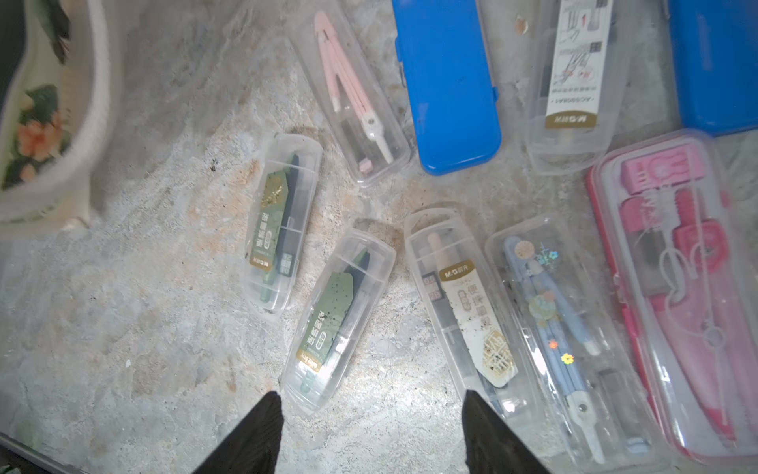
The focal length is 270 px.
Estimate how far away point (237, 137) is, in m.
0.245
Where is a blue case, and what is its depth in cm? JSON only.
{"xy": [440, 36], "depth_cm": 17.6}
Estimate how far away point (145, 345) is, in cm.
27.7
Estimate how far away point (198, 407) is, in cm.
25.4
